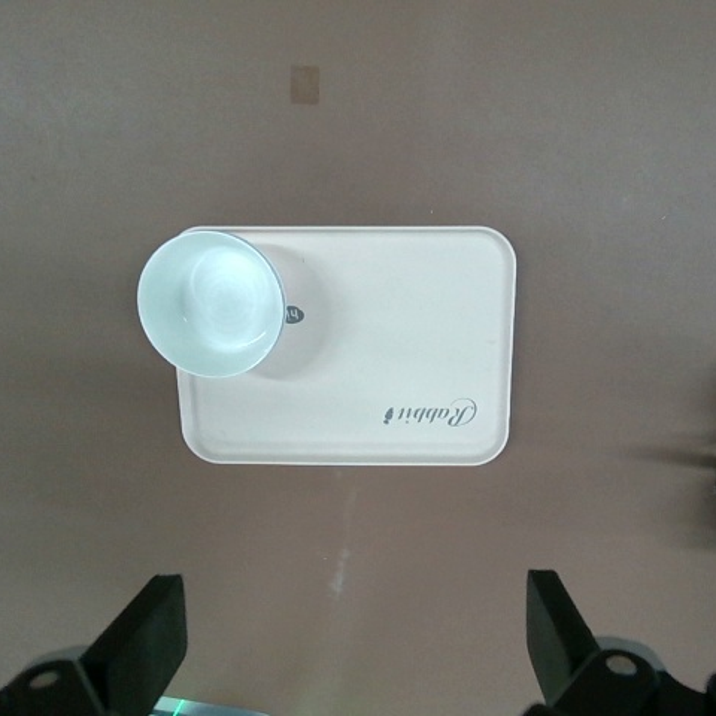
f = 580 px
<question>Calculate the end-effector-frame translation, excluding approach, that aligns the gripper with the light blue cup at (209, 290). Roughly is fine. Answer in a sentence.</question>
<answer>That's 15 centimetres to the left and 10 centimetres up.</answer>
<question>Report the distance the light blue cup at (209, 290) lies ahead of the fingertips along the gripper's heading. Roughly is fine. Tell me briefly.</question>
<answer>34 centimetres forward.</answer>
